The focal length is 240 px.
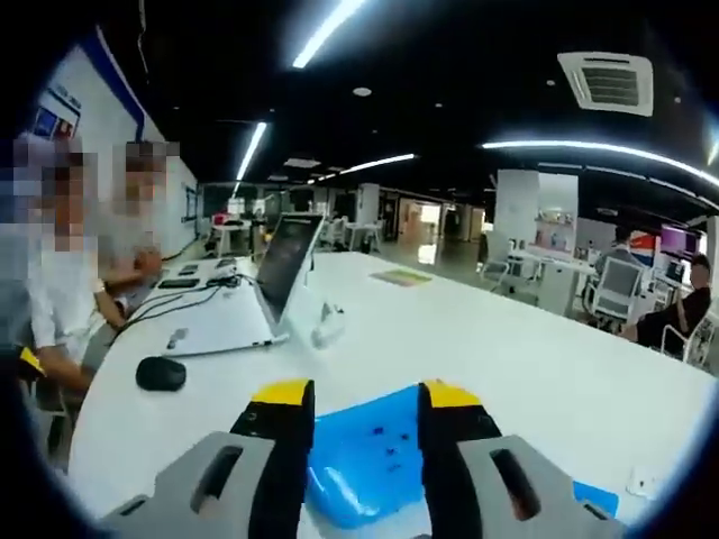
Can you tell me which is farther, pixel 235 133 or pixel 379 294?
pixel 235 133

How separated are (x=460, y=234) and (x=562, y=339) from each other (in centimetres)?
464.8

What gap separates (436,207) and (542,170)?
2505 mm

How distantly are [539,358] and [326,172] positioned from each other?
5.132m

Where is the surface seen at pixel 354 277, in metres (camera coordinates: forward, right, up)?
(0.944, -0.041, -0.025)

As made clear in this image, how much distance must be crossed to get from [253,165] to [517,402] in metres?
5.862

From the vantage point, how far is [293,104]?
8.893 feet

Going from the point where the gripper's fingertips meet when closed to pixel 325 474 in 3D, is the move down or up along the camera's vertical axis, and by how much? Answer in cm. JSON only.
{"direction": "down", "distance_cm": 13.4}

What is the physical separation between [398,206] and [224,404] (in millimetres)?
4849

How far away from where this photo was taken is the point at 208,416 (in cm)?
21.5

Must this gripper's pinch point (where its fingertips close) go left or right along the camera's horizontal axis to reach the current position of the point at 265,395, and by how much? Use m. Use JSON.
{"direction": "left", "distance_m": 0.051}

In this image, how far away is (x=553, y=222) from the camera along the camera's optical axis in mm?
2665

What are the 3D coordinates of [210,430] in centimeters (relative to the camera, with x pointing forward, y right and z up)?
(19.3, -18.7, -19.3)

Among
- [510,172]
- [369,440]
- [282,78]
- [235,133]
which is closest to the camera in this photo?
[369,440]

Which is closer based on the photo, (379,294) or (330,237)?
(379,294)

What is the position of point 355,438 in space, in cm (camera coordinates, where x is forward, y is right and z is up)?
(21.7, -1.0, -18.6)

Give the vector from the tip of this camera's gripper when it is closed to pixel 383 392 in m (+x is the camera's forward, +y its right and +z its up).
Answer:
(0.190, 0.017, -0.123)

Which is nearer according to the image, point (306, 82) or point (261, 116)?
point (306, 82)

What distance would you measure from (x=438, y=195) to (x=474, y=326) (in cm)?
465.5

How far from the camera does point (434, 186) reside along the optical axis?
4643mm

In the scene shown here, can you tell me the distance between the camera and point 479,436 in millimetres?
58

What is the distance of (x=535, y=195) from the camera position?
3.687 meters

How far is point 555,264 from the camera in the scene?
210.0cm

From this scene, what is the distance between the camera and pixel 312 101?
264.6cm

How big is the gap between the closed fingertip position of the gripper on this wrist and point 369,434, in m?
0.166

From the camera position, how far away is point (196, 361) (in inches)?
12.50

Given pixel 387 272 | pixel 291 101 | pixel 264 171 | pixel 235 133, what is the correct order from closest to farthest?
pixel 387 272 < pixel 291 101 < pixel 235 133 < pixel 264 171
